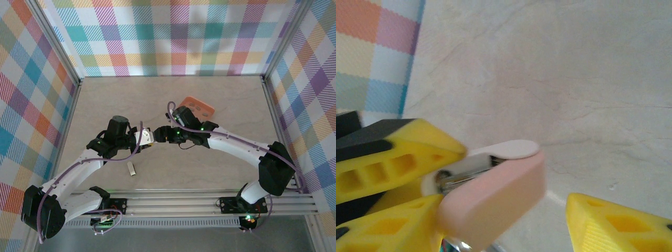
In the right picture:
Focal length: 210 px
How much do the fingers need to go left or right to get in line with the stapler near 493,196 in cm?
Left: 0.5 cm.
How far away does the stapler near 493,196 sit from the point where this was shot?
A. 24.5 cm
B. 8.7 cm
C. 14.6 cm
B
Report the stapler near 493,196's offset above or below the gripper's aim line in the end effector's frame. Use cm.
Up: 0.8 cm.
